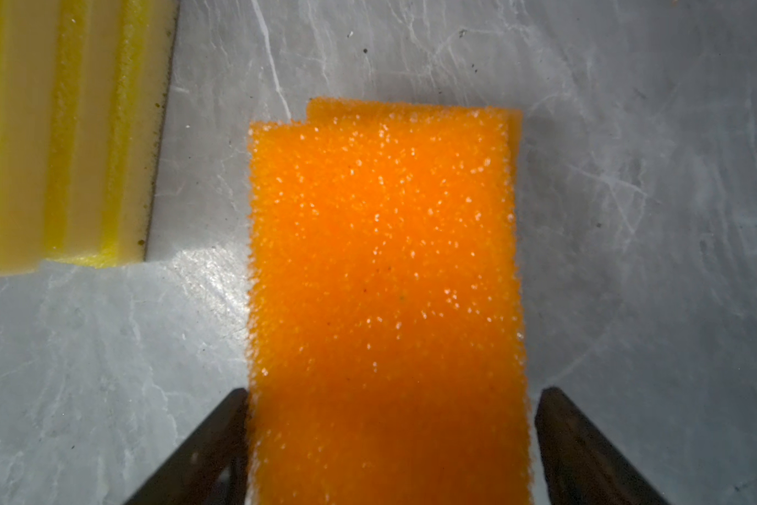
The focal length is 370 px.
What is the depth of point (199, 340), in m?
0.164
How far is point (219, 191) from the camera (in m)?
0.168
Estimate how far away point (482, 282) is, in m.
0.092
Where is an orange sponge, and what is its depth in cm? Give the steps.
Position in the image: (386, 322)
Edge pixels: (250, 325), (521, 321)
Apparent size = √((521 - 250)² + (325 - 321)²) = 271 px
Real size ≈ 6.7 cm
Depth = focal length · real size / apparent size = 370 · 6.7 / 271 = 9.1 cm
